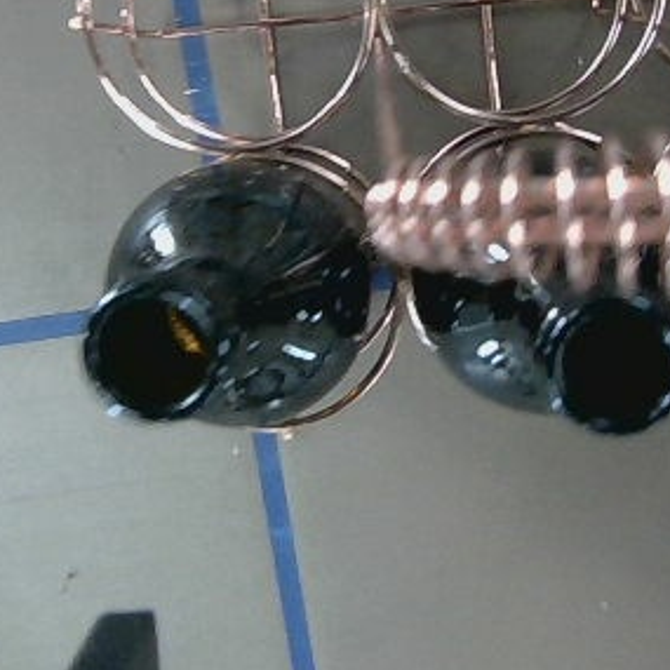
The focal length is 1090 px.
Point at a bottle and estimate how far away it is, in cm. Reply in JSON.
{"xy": [226, 320], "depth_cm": 19.1}
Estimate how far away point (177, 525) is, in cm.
46.2
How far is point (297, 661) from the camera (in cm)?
47.1
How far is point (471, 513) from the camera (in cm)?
46.1
